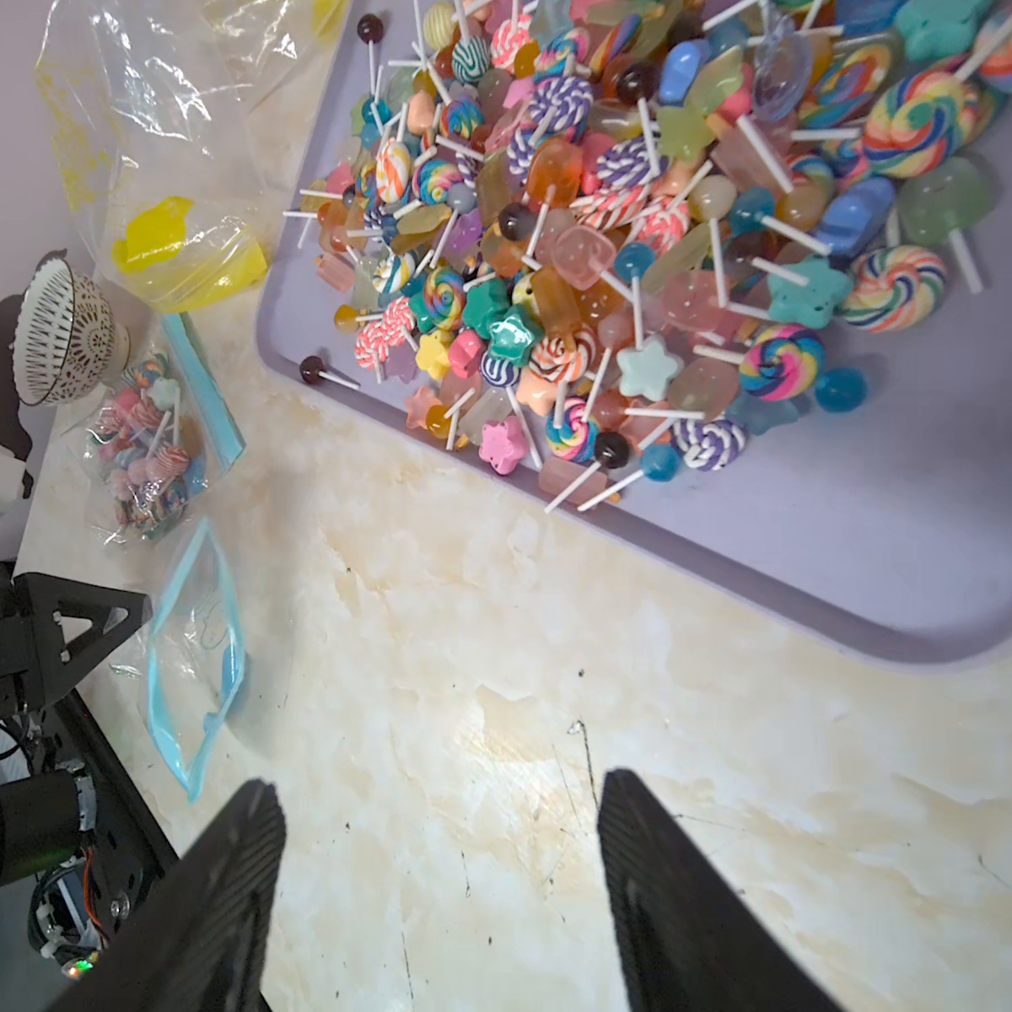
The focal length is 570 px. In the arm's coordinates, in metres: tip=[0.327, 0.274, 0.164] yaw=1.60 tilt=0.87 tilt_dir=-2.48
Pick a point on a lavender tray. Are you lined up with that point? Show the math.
Lavender tray: at (962, 545)
Where the gripper would land, going straight down: (671, 703)
Gap right in the picture ≈ 0.090 m
Gap up in the picture ≈ 0.050 m
Picture right, in the arm's axes = (cos(yaw), sin(yaw)) = (cos(1.60), sin(1.60)) = (-0.029, 1.000)
Picture up, in the arm's axes = (-sin(yaw), cos(yaw)) = (-1.000, -0.029)
Move = gap right × picture right + gap up × picture up = 0.090 × (-0.029, 1.000) + 0.050 × (-1.000, -0.029) = (-0.053, 0.089) m
New position = tip + move = (0.327, 0.274) + (-0.053, 0.089) = (0.274, 0.363) m
Distance to move = √((-0.053)² + 0.089²) = 0.104 m
Lined up (within 0.02 m)? 0.104 ≥ 0.02, so no
